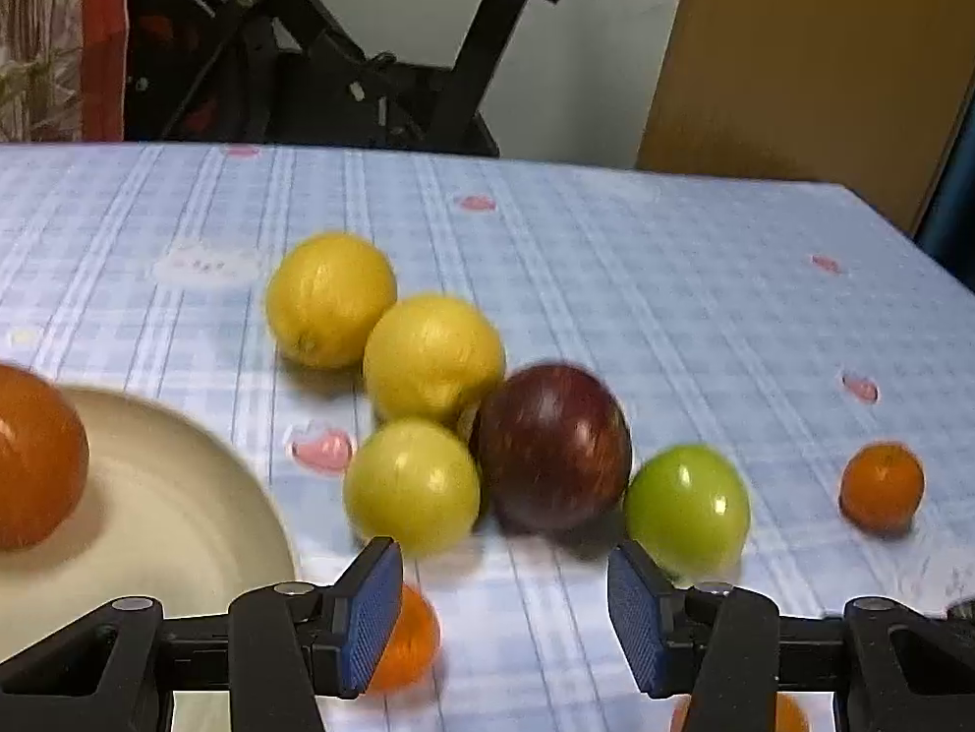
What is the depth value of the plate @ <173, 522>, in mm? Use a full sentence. The z-distance from the camera to the plate @ <173, 522> is 214 millimetres.
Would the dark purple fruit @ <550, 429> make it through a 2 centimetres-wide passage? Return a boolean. false
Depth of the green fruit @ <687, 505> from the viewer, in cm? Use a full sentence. The estimated depth of the green fruit @ <687, 505> from the camera is 23.2 centimetres.
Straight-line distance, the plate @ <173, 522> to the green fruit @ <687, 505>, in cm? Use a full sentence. The estimated distance from the green fruit @ <687, 505> to the plate @ <173, 522> is 16.6 centimetres.
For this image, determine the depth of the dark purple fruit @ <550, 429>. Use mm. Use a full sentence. Along the camera's viewing axis, the dark purple fruit @ <550, 429> is 227 millimetres out.
